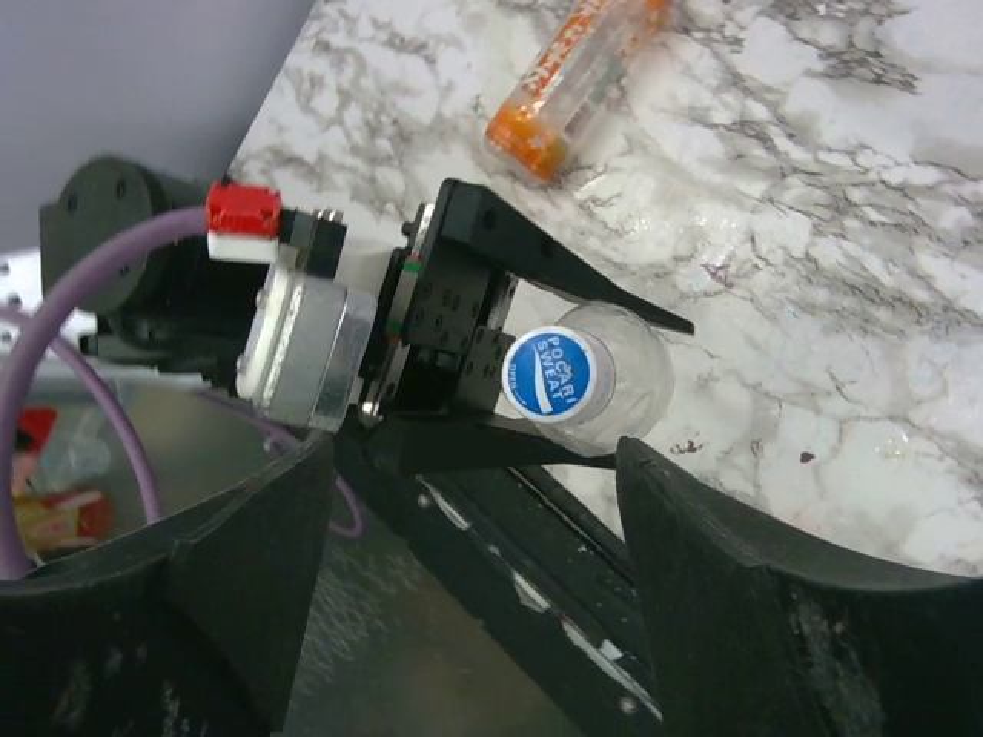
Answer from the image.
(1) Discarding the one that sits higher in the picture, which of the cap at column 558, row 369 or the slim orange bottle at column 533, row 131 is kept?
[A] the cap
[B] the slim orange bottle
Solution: [A] the cap
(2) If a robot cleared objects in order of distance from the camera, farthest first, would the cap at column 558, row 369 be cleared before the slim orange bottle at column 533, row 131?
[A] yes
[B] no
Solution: [B] no
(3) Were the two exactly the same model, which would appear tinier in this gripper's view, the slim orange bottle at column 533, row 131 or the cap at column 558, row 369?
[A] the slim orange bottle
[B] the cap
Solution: [A] the slim orange bottle
